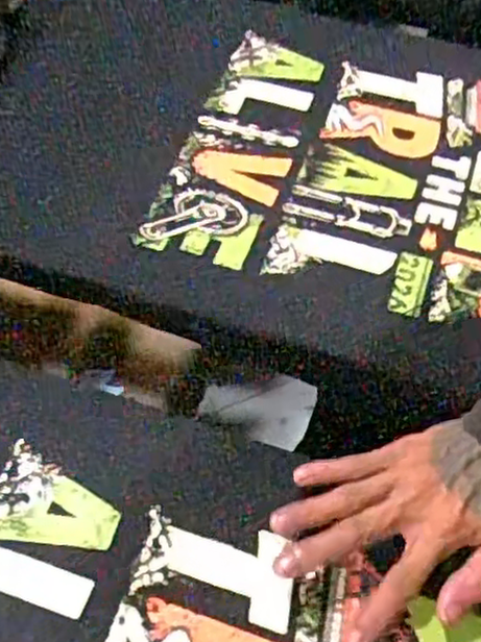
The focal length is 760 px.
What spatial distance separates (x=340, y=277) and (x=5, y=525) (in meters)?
0.313

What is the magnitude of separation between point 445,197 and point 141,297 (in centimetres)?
27.7

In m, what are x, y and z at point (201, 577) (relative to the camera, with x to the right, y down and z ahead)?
(-0.025, 0.164, 0.478)

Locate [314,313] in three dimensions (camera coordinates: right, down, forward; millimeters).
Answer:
(59, -6, 605)

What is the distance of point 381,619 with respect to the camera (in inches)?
17.93

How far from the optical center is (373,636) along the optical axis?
17.88 inches

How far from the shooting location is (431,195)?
2.161 feet

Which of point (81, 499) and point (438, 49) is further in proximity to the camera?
point (438, 49)

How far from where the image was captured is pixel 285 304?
1.991 ft

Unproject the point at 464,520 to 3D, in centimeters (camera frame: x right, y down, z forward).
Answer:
(13.7, 12.3, 45.9)

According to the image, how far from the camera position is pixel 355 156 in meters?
0.679

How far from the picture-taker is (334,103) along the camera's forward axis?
714 millimetres

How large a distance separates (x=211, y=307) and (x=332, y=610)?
0.249m

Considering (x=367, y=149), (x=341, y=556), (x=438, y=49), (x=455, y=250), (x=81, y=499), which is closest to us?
(x=341, y=556)

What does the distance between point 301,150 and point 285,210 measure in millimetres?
70

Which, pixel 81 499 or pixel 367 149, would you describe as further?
pixel 367 149

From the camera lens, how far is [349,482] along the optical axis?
49.4cm

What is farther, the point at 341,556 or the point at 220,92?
the point at 220,92

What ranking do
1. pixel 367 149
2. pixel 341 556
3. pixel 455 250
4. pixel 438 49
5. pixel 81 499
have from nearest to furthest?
pixel 341 556, pixel 81 499, pixel 455 250, pixel 367 149, pixel 438 49

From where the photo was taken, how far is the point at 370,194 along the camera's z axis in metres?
0.660

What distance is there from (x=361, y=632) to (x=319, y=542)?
0.060 metres

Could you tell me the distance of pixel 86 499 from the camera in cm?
50.0

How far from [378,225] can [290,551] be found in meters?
0.299
